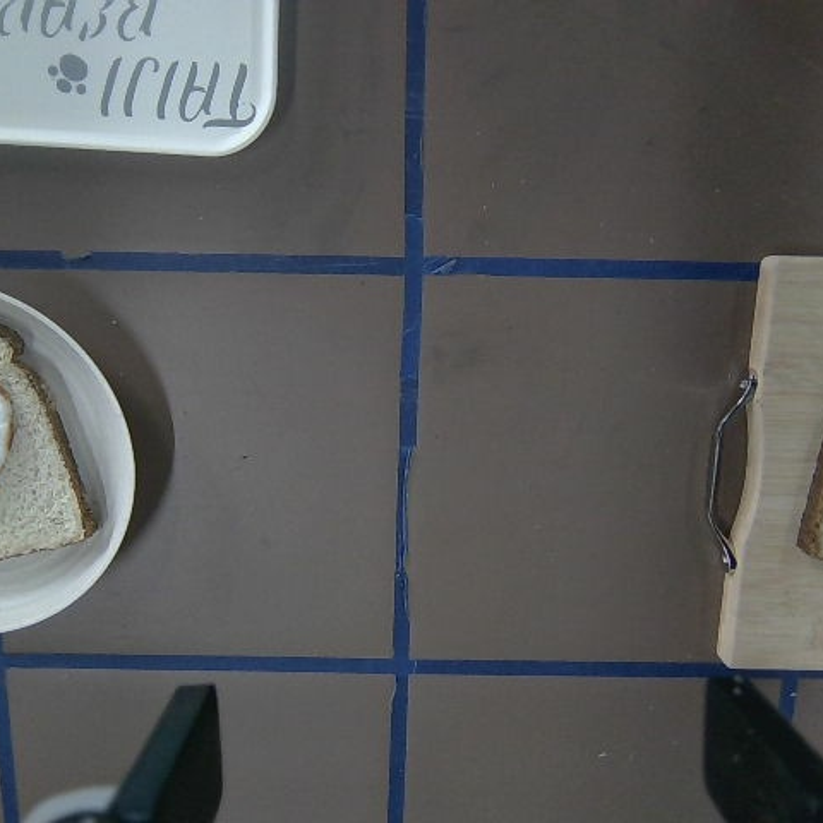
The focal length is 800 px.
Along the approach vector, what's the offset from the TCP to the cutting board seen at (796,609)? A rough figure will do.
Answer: Around 12 inches forward.
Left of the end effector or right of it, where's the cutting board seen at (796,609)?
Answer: Pretty sure it's right.
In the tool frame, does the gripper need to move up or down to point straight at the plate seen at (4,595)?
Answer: For pointing at the plate seen at (4,595), the required vertical shift in the end effector's frame is down.
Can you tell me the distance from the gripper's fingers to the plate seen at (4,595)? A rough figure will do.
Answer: It's 15 inches.
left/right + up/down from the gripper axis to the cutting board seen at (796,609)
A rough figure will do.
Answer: It's 9 inches right and 4 inches down in the gripper's frame.
